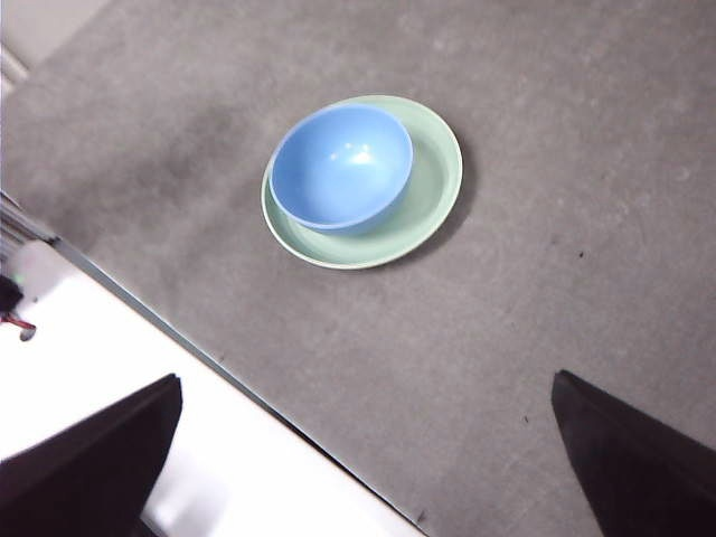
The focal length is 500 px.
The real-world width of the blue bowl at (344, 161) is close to 12.8 cm.
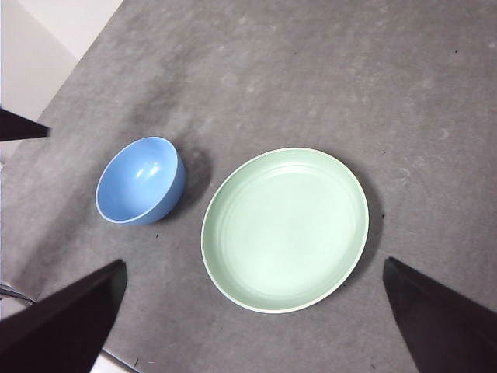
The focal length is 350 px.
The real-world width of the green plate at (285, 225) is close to 19.6 cm.
